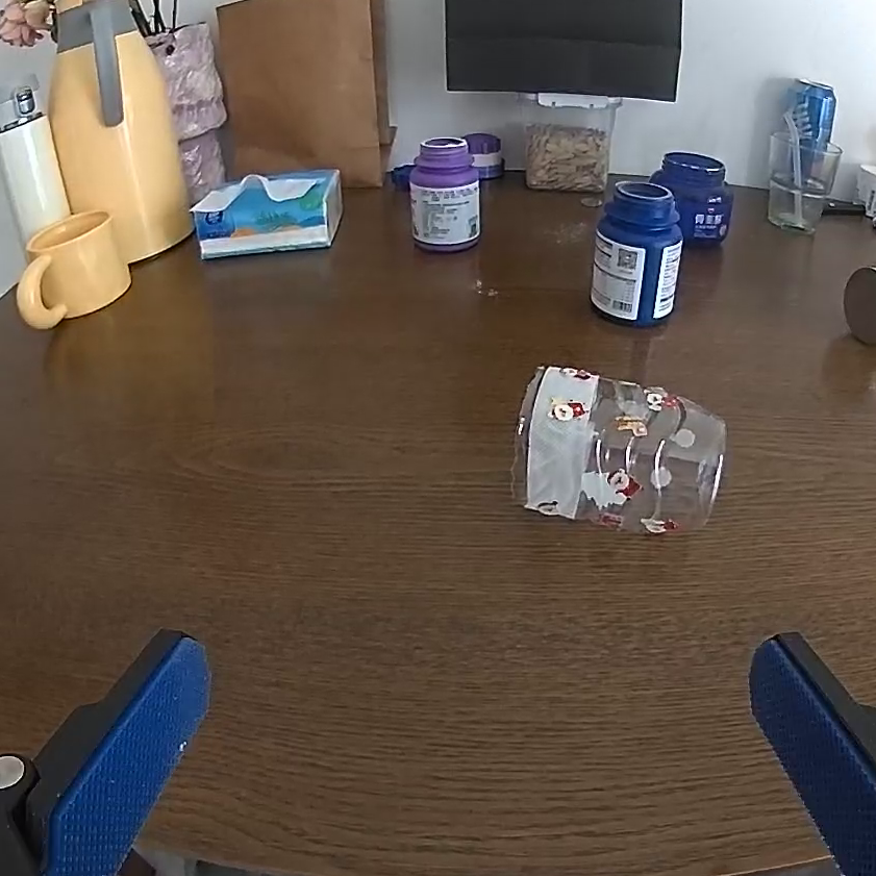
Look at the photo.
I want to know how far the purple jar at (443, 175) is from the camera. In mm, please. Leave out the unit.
523
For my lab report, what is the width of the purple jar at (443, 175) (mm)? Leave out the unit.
60
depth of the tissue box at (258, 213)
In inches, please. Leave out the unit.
21.5
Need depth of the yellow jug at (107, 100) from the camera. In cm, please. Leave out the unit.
46.1
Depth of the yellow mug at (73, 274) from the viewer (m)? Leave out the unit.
0.485
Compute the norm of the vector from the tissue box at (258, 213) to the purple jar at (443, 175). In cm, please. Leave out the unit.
17.7
